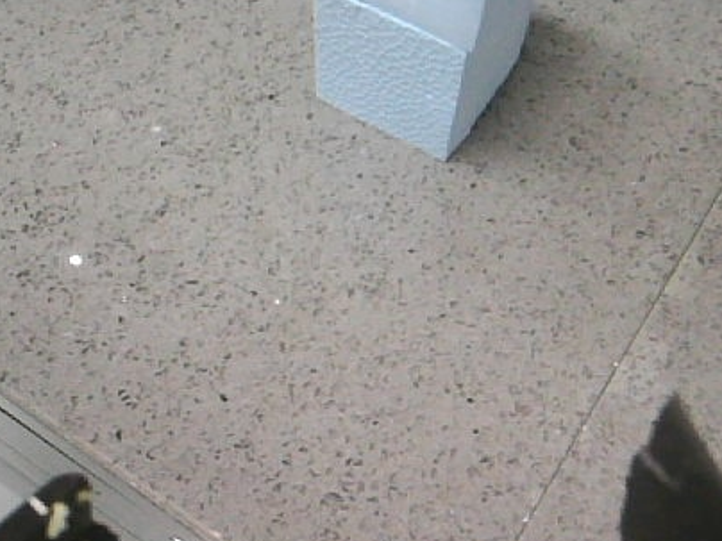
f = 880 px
[request] Can you tell if pixel [134, 129] is closer to the camera than pixel [692, 491]?
[reply] No.
[request] Can you measure pixel [285, 440] to pixel [692, 491]?
[reply] Approximately 19.3 cm.
[request] is pixel [406, 120] further away than 14 cm from cam
[reply] Yes.
[request] From where this photo was taken, how far away is pixel [697, 365]?
[reply] Approximately 29.9 cm.
